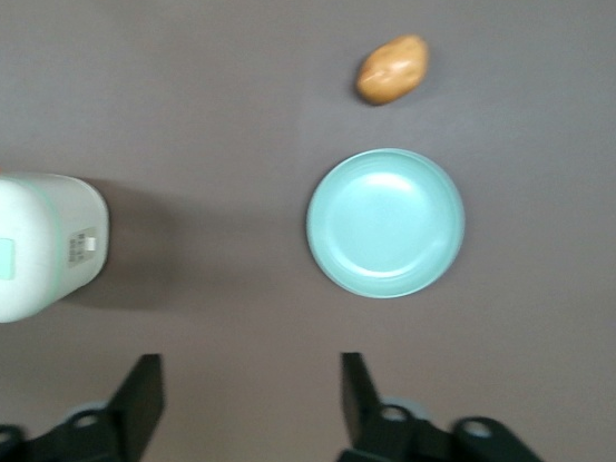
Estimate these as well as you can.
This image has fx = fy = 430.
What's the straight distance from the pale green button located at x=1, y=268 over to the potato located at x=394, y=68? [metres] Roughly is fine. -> 0.49 m
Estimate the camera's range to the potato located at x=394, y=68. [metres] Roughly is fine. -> 0.51 m
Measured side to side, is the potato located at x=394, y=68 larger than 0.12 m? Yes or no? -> No
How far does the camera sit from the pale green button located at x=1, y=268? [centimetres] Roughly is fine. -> 44 cm
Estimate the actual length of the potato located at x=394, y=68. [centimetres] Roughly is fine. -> 9 cm
